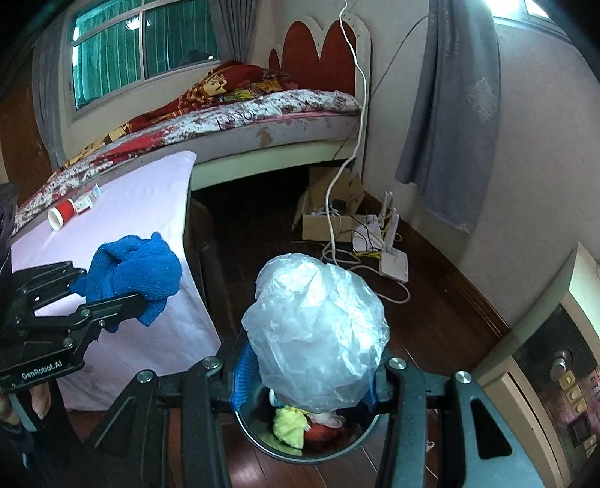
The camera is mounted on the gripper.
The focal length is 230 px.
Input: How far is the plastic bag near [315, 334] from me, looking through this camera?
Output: 78 mm
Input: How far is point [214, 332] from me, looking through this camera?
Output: 353 mm
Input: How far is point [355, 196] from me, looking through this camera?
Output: 866 mm
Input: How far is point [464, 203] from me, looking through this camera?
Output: 435 mm
